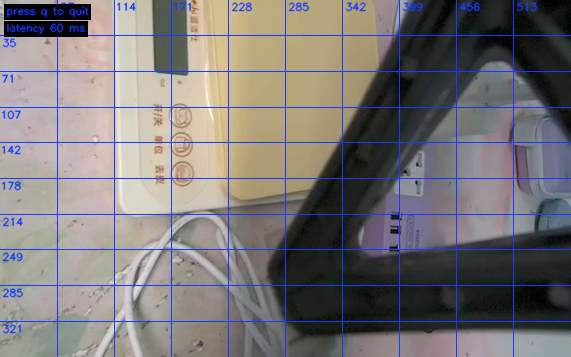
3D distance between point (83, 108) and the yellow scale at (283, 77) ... 11.5 cm
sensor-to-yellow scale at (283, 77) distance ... 25.4 cm
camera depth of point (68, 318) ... 21.8 cm
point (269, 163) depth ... 24.7 cm
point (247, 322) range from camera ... 27.2 cm
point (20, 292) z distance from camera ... 20.7 cm
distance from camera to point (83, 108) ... 22.0 cm
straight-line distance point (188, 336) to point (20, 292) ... 9.1 cm
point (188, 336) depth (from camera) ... 25.2 cm
